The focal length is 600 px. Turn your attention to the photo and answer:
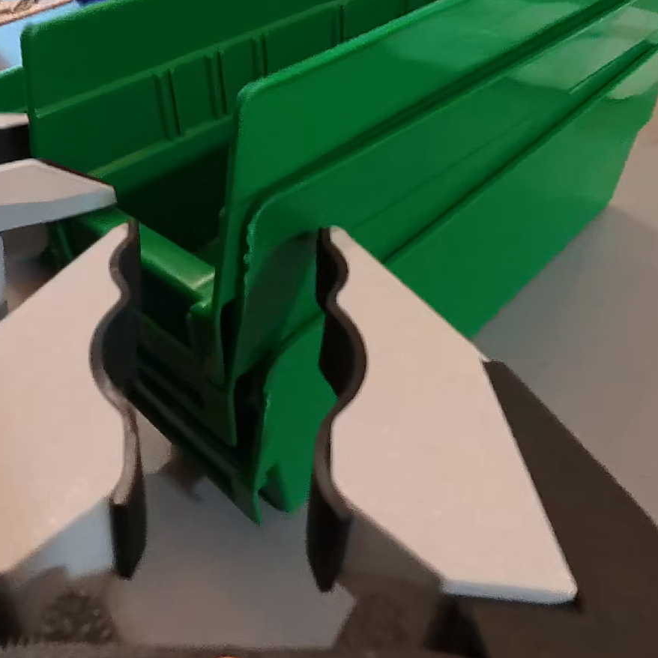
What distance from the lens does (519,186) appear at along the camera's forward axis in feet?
0.803

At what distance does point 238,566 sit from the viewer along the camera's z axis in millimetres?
232

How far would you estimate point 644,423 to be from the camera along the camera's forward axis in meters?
0.270

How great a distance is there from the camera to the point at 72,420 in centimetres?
7.7

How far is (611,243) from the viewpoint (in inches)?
13.75

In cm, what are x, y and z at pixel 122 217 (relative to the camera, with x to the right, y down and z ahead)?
(-6.4, -3.5, 17.5)

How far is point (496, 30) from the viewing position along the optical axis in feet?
0.584

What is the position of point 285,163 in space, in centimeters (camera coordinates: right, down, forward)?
(-1.1, -3.8, 13.4)

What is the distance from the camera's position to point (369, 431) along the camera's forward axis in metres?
0.083

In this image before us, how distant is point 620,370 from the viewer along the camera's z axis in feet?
0.950

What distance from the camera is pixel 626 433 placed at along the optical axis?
267mm
